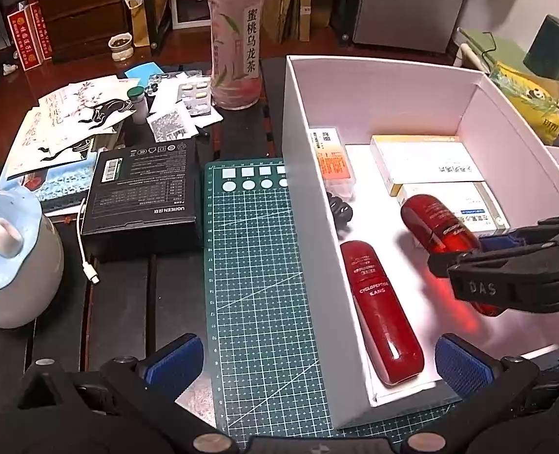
Along the viewing direction, how far away is the black carton seen at 141,195? Report lengths in centimeters.

28.8 cm

What's the range from the camera to the green cutting mat seen at 258,278? Report lengths in centimeters.

29.4 cm

Work out how far pixel 496,176 is from the camera's viewpoint. Report lengths in centimeters.

32.2 cm

Is pixel 291,421 located more distant from the camera compared to pixel 333,51?

No

What's the depth of pixel 144,204 in this frame? Report lengths in centimeters.

28.3 cm

Depth of pixel 278,37 from the viewer? Report lengths in centimeters.

157.5 cm

What's the camera depth reading for pixel 306,354? Report lengths in centimeters.

25.7 cm

does pixel 67,141 sit further than 60 cm away from the lens

No

